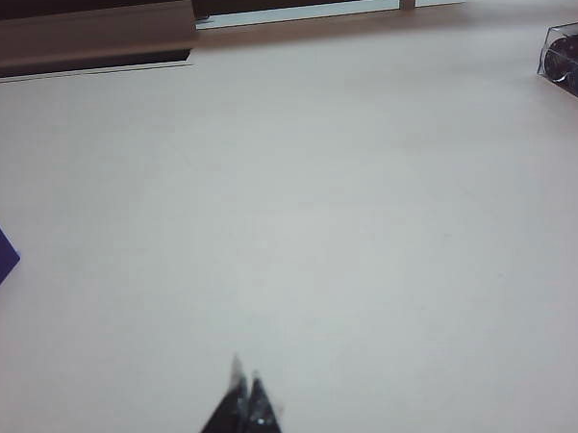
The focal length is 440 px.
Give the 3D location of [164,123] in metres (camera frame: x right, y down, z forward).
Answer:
(-0.129, -0.097, 0.456)

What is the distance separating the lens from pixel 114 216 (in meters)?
0.34

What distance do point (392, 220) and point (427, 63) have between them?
0.931 feet

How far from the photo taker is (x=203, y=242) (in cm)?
30.4

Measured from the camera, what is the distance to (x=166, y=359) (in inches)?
9.22

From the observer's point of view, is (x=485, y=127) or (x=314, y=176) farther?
(x=485, y=127)

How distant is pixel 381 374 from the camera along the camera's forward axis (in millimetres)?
215

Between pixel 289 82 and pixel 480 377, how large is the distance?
38.7 centimetres

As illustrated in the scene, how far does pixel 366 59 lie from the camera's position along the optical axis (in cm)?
53.7

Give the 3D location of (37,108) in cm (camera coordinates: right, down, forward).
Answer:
(-29.9, -12.9, 52.3)

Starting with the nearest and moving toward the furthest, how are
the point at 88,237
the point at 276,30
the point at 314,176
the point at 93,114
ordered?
the point at 88,237, the point at 314,176, the point at 93,114, the point at 276,30

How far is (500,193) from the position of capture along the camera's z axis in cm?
31.3

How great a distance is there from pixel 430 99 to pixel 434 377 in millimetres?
306

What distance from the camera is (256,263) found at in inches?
11.17

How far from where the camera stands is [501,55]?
50.3 cm

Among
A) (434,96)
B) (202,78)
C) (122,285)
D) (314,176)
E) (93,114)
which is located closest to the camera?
(122,285)

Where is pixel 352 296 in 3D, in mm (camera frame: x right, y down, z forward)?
(37, 47, 255)

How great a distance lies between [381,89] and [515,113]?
0.436 feet

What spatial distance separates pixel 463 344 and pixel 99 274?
0.23m

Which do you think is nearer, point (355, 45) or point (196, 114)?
point (196, 114)

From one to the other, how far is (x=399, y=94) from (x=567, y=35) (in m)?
0.17

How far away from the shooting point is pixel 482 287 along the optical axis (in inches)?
9.88

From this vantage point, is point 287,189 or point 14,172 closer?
point 287,189
